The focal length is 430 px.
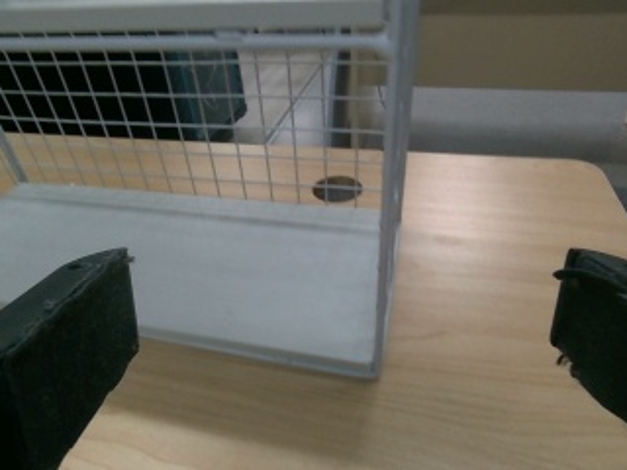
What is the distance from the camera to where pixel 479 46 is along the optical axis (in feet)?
4.381

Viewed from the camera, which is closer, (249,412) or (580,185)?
(249,412)

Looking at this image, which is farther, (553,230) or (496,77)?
(496,77)

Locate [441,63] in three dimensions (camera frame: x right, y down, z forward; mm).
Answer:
(419, -561, 1395)

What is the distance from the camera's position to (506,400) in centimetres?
23.6

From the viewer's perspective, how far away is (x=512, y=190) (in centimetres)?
39.1

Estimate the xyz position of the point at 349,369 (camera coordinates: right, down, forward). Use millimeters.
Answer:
(21, 80, 252)

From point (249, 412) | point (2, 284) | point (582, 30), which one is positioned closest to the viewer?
point (249, 412)

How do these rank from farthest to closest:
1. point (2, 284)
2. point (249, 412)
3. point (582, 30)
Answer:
point (582, 30)
point (2, 284)
point (249, 412)

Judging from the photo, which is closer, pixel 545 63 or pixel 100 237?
pixel 100 237

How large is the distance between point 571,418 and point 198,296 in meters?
0.234

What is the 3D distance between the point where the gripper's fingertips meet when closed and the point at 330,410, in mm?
154

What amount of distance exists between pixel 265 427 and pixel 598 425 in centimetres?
17.6

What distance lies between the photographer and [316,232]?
340mm

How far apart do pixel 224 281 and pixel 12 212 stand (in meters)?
0.248

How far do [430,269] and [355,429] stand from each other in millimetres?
136

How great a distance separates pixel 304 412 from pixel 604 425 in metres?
0.158

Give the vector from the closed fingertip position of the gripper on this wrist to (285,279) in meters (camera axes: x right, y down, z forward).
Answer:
(-0.027, 0.023, 0.190)

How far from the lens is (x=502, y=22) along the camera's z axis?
1.280 metres

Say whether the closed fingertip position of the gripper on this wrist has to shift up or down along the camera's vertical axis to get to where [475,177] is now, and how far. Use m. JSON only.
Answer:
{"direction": "up", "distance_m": 0.064}

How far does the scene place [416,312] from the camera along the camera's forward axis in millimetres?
288

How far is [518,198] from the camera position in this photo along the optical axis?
381 millimetres

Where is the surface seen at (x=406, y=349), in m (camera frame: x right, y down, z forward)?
(0.058, 0.072, 0.266)

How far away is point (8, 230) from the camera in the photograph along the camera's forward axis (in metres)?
0.376

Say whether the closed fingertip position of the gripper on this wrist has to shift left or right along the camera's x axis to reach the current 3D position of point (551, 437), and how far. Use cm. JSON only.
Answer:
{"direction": "right", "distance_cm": 11.6}

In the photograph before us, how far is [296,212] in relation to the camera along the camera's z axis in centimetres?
36.2

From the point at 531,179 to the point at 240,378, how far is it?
0.323 m
